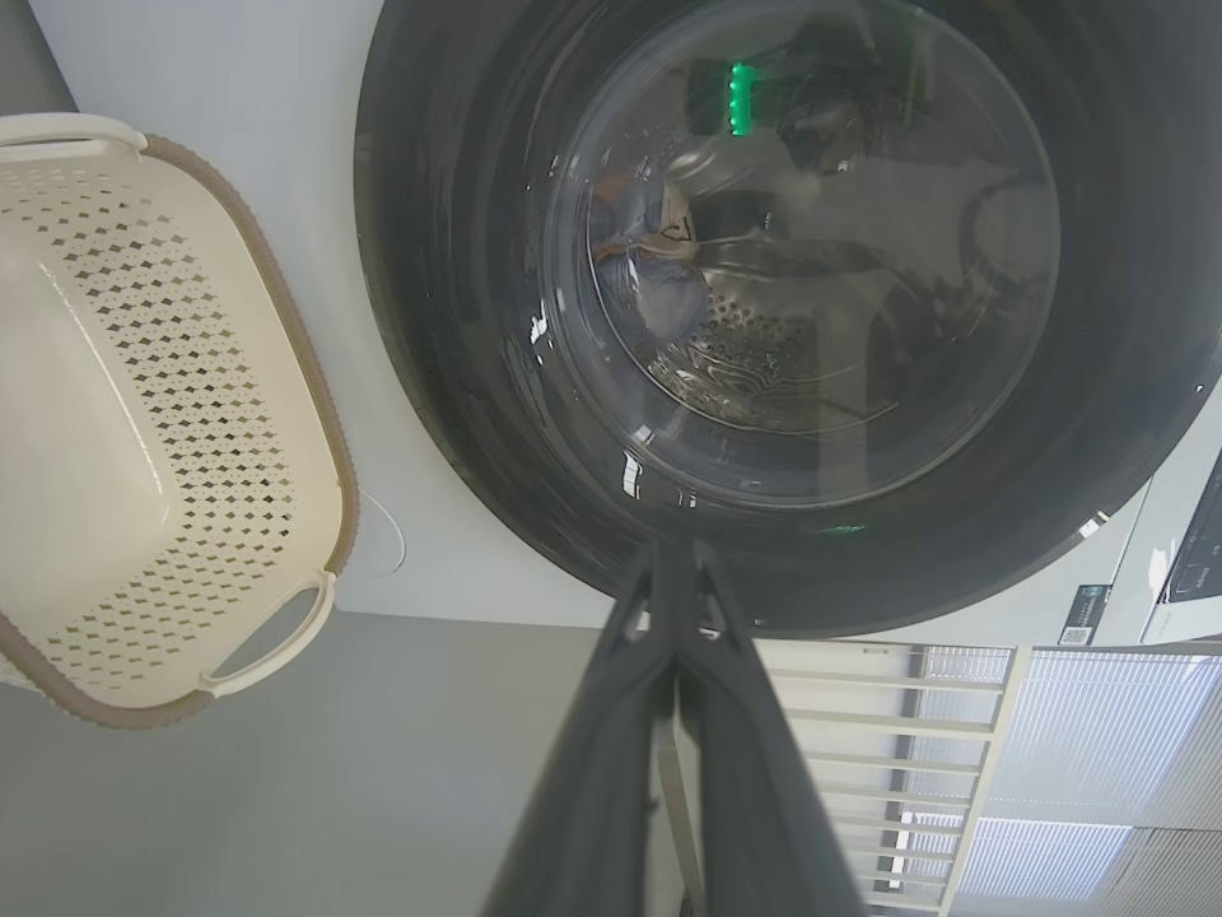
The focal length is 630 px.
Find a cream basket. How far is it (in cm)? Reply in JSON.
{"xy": [117, 494], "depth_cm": 42.5}
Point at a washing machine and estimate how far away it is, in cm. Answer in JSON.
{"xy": [892, 291], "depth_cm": 39.0}
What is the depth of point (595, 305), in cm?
41.1
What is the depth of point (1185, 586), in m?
0.438
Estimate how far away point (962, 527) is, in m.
0.392
